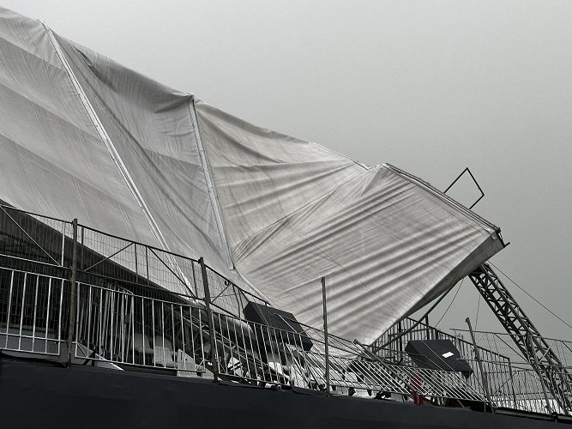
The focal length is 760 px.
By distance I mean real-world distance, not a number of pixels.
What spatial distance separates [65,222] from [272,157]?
1130 centimetres

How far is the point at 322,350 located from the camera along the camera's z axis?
14.5 m

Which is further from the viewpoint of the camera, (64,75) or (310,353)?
(64,75)

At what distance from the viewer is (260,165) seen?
19.9 metres

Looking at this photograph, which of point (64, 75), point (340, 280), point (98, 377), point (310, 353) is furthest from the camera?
point (340, 280)

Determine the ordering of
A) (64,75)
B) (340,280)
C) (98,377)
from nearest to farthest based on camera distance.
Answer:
(98,377) < (64,75) < (340,280)

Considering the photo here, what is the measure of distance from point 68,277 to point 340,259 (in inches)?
372

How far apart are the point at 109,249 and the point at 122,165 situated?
10.0 feet

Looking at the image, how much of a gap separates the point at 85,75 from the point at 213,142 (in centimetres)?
447

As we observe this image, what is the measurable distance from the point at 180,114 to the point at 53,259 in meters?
9.73

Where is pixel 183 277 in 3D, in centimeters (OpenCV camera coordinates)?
(-164, 101, 1216)

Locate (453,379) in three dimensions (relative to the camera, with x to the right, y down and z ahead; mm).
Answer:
(3262, 3220, 14847)

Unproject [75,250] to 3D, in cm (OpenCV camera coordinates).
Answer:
(-231, 40, 839)

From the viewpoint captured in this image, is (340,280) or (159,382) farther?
(340,280)

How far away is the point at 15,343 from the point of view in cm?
913

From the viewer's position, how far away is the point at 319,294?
16.9 m

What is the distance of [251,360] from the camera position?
11.7 meters

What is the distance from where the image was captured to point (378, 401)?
37.9 ft

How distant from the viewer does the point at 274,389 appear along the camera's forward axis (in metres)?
9.86

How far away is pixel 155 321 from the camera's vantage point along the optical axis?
11.0 meters

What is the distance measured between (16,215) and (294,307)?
807 centimetres

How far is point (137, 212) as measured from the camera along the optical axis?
1289 centimetres

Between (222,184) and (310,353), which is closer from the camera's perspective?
(310,353)
